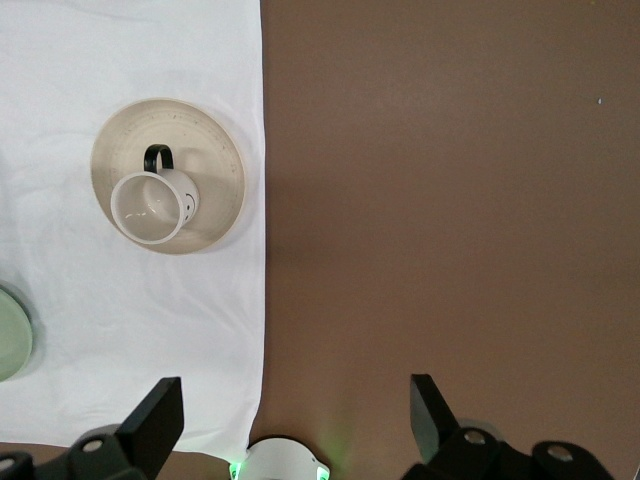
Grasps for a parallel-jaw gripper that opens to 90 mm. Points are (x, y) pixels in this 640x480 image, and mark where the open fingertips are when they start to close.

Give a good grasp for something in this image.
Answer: [[124, 159], [156, 191]]

